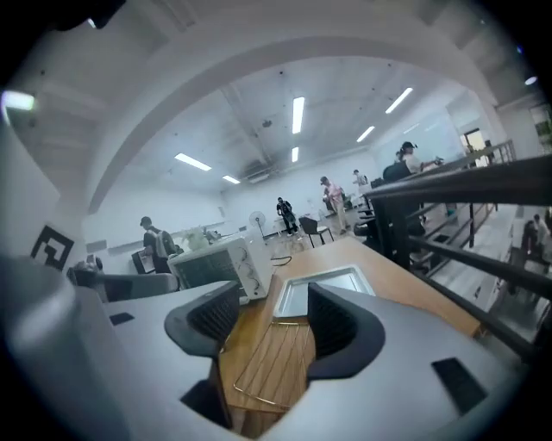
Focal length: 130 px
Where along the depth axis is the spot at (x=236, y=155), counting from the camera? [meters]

3.984 m

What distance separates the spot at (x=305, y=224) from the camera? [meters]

2.475 m

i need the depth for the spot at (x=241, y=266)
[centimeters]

45.1 cm

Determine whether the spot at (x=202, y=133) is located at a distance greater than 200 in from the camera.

no

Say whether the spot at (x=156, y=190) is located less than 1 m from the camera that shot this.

no

